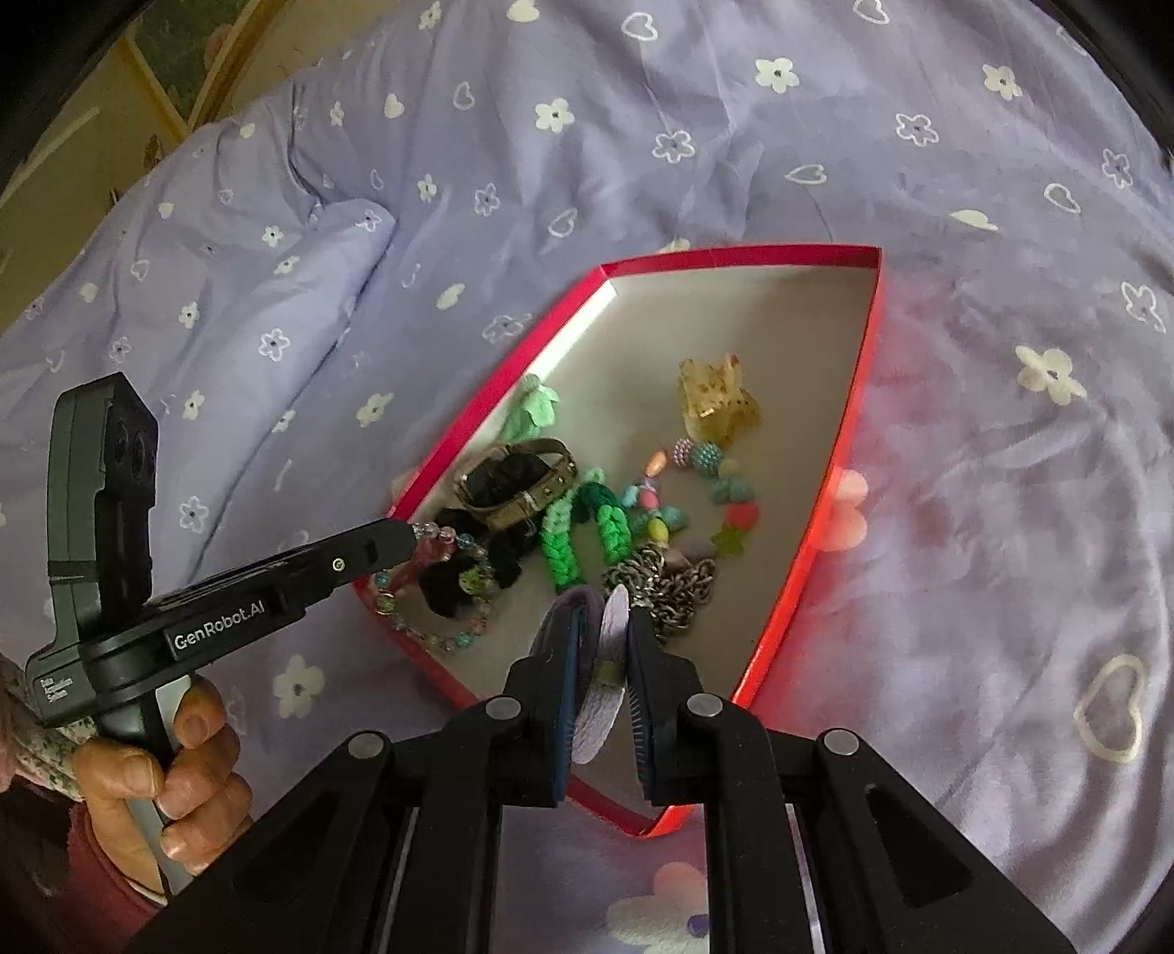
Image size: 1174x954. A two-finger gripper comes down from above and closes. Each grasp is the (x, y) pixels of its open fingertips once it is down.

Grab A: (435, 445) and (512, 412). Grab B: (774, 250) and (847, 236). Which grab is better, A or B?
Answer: A

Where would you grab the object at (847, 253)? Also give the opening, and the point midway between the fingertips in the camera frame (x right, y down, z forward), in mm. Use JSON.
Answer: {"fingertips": [[785, 324], [898, 346]], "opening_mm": 62, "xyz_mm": [121, -83, 189]}

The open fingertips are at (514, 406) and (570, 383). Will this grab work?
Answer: Yes

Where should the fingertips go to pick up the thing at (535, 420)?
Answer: [[515, 409], [568, 389]]

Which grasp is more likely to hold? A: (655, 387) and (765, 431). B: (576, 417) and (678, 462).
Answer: A

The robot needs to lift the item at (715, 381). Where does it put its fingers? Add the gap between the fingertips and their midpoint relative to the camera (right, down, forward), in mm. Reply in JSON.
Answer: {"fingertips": [[649, 392], [774, 429]], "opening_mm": 70, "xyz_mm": [49, -43, 197]}

